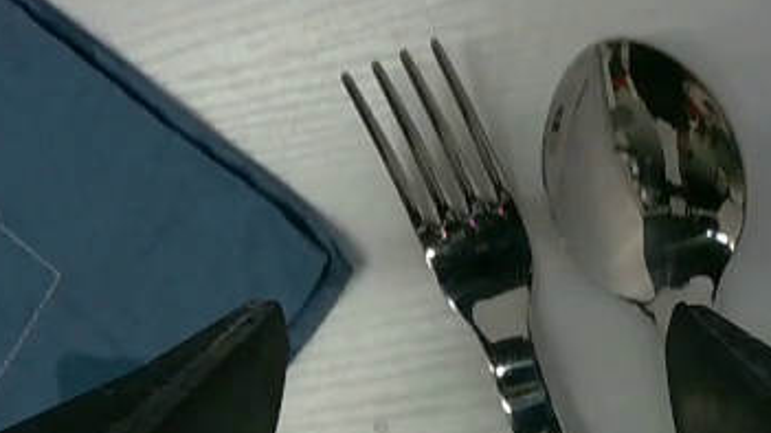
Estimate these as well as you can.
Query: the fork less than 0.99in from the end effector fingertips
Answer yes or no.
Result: No
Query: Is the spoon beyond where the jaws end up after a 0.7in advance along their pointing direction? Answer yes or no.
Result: Yes
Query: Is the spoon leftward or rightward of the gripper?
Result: Right
